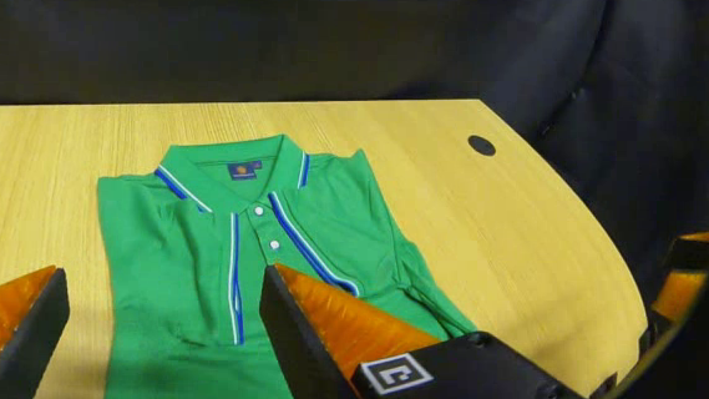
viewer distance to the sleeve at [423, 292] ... 35.5 centimeters
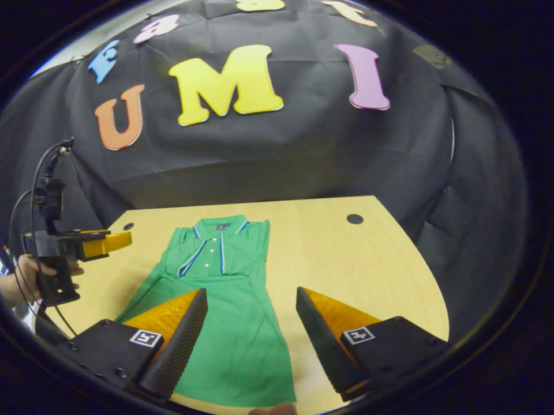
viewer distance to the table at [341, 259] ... 41.5 centimeters
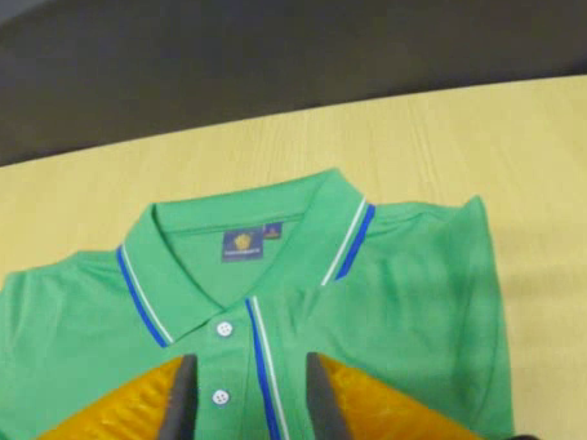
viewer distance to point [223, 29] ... 29.0 centimeters
